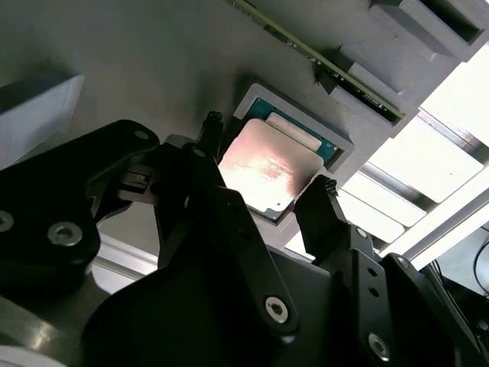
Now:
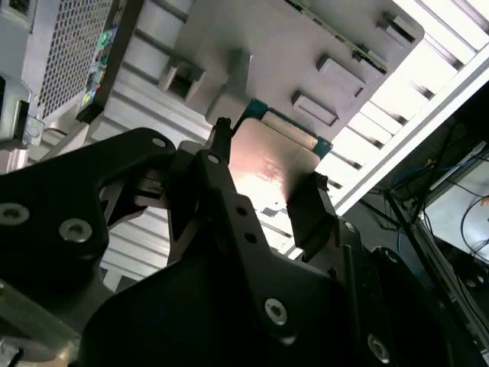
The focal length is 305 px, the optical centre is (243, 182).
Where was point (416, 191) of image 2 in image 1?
hidden
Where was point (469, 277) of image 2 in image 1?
[482, 319]
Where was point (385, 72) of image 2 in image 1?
[398, 122]
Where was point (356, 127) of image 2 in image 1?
hidden
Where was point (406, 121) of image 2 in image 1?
[436, 207]
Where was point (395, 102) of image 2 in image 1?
[415, 175]
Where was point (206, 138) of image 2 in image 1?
hidden
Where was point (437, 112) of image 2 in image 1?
out of view
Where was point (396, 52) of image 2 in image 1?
[423, 71]
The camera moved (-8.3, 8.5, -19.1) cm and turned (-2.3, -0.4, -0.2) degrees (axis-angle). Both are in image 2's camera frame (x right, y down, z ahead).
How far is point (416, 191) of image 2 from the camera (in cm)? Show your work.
In image 1: hidden, so can't triangulate
Depth ≈ 141.1 cm
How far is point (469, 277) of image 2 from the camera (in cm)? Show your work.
In image 1: (482, 319)
Lens distortion: small
With the camera's turn undone = (482, 319) rotated by (2.3, 0.4, 0.2) degrees = (481, 306)
Parallax in y = 306 − 277 = 29 px
Pixels from centre = 306 − 182 = 124 px
Depth = (focal length × move down − pixels from centre × move ahead) ÷ parallax = (305 × 8.5 − 124 × (-19.1)) ÷ 29 = (2592.5 − (-2368.4)) ÷ 29 = 4960.9 ÷ 29 = 171.1 cm
